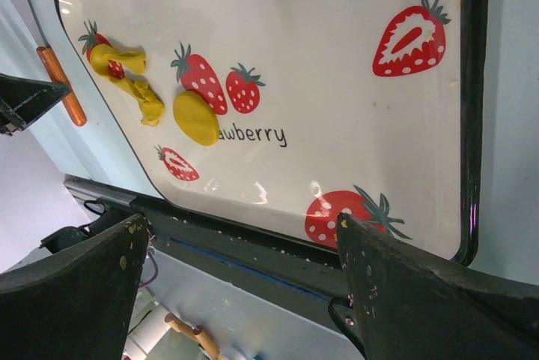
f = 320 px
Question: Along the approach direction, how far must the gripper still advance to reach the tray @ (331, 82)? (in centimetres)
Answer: 8.9 cm or so.

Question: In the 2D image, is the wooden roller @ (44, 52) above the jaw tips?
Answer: Yes.

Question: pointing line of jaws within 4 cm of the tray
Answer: No

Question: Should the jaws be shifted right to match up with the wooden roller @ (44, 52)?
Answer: No

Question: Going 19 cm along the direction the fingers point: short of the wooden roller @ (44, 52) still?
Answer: Yes

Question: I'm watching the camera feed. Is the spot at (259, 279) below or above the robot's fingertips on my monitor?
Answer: In the camera image, the spot at (259, 279) is below the robot's fingertips.

